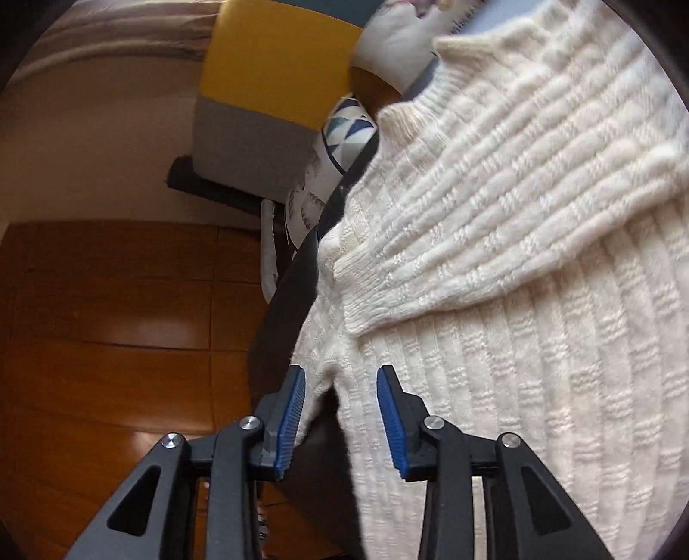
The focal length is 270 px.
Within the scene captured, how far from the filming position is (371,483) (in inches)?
8.46

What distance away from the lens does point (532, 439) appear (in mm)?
101

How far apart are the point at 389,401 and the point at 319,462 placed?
39.1cm

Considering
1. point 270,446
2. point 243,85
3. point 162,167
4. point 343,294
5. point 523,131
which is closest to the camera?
point 270,446

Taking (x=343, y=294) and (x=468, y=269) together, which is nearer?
(x=468, y=269)

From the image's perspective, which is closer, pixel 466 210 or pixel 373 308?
pixel 466 210

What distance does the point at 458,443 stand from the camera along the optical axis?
0.063 meters

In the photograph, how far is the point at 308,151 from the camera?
75.4cm

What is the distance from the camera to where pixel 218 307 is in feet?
4.150

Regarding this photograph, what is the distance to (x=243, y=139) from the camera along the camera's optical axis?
746 millimetres

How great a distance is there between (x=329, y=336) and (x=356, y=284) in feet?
0.307

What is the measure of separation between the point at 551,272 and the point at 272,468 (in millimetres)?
152

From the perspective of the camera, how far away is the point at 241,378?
1.160 m

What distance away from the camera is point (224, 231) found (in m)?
1.471

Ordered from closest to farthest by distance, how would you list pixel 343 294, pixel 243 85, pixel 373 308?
pixel 373 308 < pixel 343 294 < pixel 243 85

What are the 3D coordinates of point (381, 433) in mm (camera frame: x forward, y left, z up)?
(214, -38, -120)

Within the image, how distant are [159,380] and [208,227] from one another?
929 mm

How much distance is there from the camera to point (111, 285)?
101.3cm

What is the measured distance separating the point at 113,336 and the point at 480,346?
4.686 ft

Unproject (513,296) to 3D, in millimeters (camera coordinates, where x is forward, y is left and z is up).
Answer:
(128, -100, 2)

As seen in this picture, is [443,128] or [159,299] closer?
[443,128]

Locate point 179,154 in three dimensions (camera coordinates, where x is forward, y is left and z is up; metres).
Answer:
(0.950, 0.756, 0.687)

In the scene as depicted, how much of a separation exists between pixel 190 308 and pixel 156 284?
241mm
